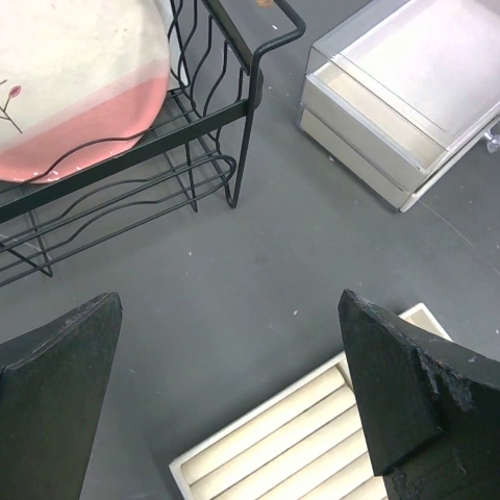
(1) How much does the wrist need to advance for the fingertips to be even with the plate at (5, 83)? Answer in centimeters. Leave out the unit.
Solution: 21.8
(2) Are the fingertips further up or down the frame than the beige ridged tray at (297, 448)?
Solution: Up
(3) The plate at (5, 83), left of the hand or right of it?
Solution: left
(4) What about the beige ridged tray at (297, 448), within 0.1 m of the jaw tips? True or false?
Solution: False
